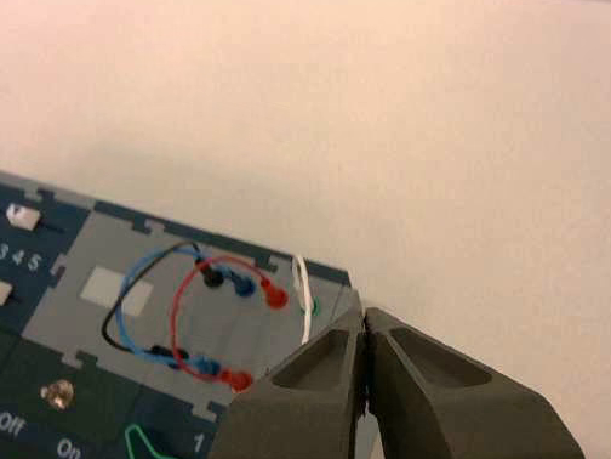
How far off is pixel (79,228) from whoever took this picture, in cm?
38.0 centimeters

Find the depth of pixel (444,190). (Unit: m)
0.434 meters

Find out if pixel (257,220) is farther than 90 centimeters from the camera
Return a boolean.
False

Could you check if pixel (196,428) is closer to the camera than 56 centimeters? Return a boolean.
True

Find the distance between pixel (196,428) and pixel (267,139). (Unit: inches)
10.9 inches

